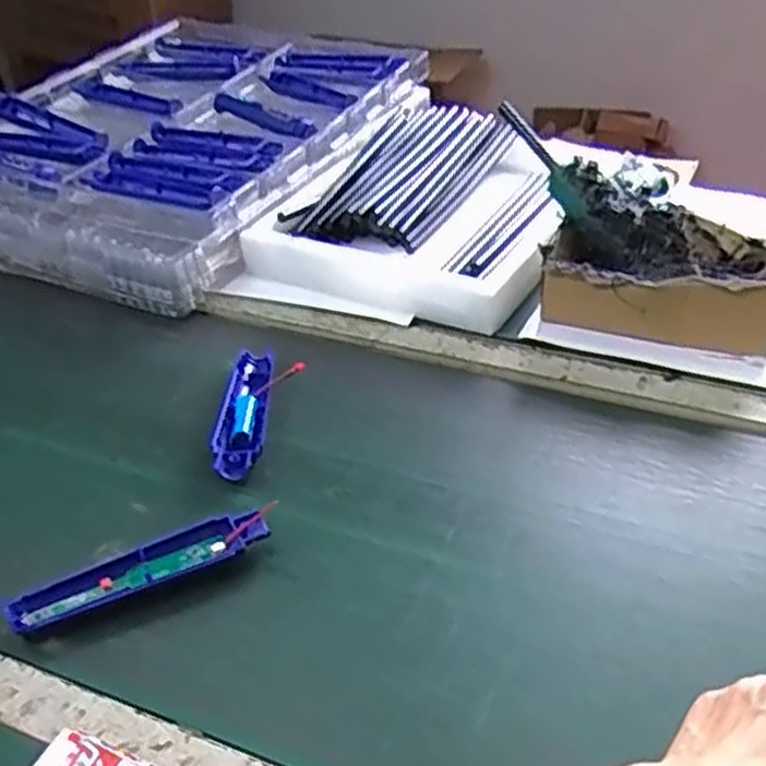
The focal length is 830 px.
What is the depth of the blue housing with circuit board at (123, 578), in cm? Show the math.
Opposite edges: (8, 623), (266, 521)
Real span ≈ 18.7 cm
Span in the image = √((266 - 8)² + (623 - 521)²) = 277 px
Depth = focal length · real span / span in the image = 830 · 18.7 / 277 = 56.0 cm
